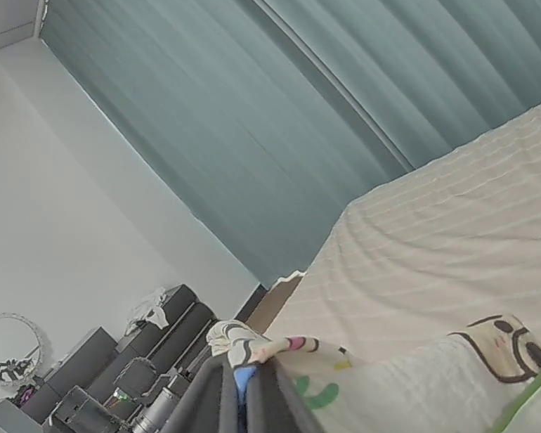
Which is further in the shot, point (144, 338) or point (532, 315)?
point (144, 338)

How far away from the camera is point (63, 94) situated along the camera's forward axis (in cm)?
253.3

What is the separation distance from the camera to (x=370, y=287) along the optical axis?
1089 mm

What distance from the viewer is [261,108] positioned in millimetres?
1936

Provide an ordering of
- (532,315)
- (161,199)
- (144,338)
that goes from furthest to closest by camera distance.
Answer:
(161,199), (144,338), (532,315)

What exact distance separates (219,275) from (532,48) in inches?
96.80

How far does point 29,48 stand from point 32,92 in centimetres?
47.0

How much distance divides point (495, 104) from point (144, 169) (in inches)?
94.54

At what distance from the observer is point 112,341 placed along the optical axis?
2.246 metres

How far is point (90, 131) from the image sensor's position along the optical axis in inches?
101.85

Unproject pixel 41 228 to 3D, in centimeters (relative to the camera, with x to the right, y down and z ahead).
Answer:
(-171.0, 12.7, 243.2)

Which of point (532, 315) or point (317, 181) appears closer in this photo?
point (532, 315)

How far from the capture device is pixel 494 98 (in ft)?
4.405

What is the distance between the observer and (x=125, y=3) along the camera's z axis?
1.907m

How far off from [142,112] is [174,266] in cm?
116.4

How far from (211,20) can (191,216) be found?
1566 mm

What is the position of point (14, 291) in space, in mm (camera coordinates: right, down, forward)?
(-1786, 582, 2204)

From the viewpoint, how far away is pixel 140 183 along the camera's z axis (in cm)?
270.0

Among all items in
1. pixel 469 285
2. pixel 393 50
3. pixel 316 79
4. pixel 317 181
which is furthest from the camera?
pixel 317 181

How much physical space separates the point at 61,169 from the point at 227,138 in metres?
1.455

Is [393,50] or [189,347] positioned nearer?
[393,50]

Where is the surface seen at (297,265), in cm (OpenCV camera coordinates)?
(19.6, 35.1, 262.6)

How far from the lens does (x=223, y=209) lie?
2.660 metres
